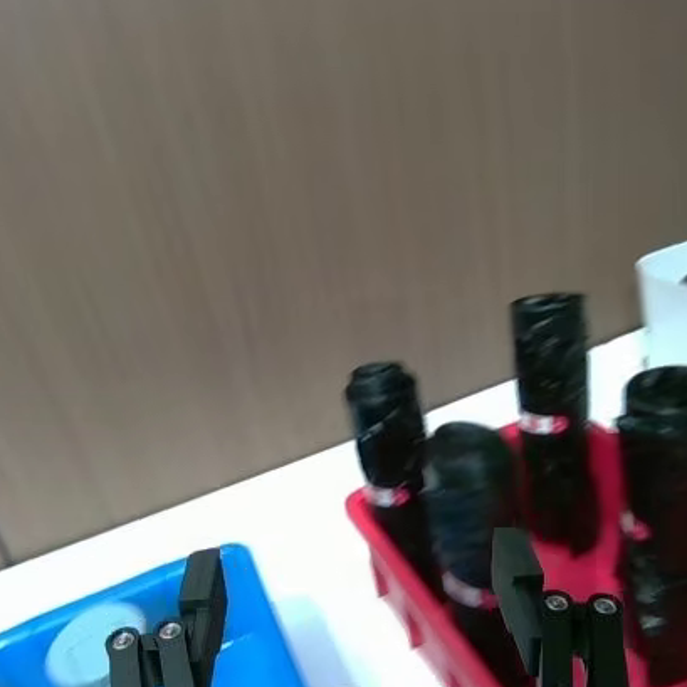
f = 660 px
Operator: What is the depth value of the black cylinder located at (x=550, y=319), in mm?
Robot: 387
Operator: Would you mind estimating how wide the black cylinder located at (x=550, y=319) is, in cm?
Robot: 4.1
